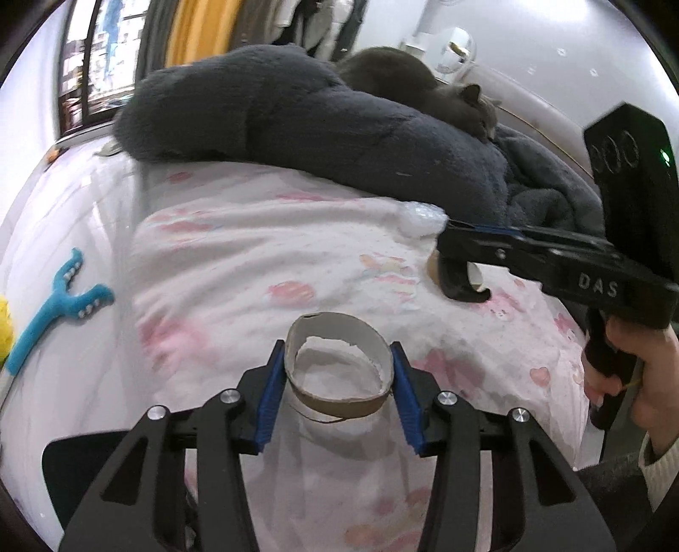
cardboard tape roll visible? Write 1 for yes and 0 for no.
1

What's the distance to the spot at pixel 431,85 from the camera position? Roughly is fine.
32 cm

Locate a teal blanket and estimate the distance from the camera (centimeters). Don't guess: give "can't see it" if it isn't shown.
can't see it

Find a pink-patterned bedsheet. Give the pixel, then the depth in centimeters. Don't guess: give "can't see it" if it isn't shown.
238,263, 16 cm

